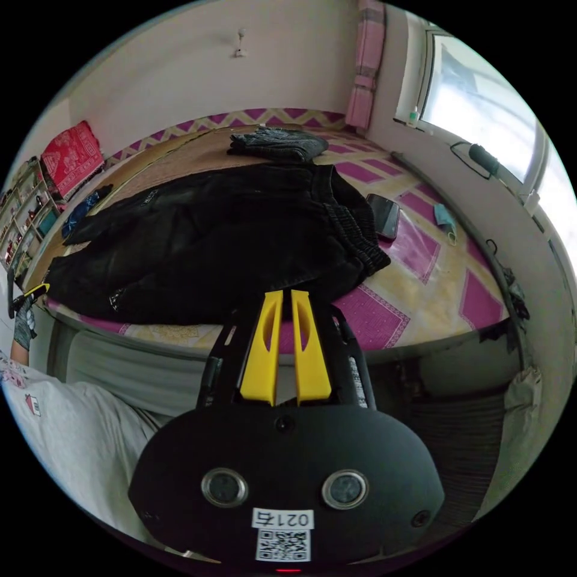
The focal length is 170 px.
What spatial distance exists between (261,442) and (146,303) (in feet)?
0.900

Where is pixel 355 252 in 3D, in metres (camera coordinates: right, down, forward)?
(0.103, -0.065, 0.253)

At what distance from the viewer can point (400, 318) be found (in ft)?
0.792

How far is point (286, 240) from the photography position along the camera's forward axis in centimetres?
27.3

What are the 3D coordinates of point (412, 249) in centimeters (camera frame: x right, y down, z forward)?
(27.8, -9.9, 32.2)

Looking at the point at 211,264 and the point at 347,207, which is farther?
the point at 347,207

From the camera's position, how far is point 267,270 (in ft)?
0.803

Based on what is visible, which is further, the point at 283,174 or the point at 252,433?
the point at 283,174

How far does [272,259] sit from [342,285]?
110 millimetres

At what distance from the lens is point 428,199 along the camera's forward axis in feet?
1.639

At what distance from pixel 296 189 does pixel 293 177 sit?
6.7 cm

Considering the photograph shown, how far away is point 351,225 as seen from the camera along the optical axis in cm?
28.1

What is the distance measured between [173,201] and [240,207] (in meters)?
0.266

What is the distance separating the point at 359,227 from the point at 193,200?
406 millimetres

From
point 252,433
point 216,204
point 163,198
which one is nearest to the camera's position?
point 252,433

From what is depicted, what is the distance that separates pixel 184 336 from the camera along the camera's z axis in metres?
0.214

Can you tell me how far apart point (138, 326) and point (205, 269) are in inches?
6.06

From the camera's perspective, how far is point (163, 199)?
37.7 centimetres

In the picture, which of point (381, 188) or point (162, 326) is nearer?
point (162, 326)

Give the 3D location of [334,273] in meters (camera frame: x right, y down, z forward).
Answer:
(0.063, -0.028, 0.239)

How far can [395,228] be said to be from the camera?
333 millimetres

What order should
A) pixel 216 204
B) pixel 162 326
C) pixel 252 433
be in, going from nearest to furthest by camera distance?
pixel 252 433
pixel 162 326
pixel 216 204

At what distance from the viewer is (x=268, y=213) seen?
0.938 feet
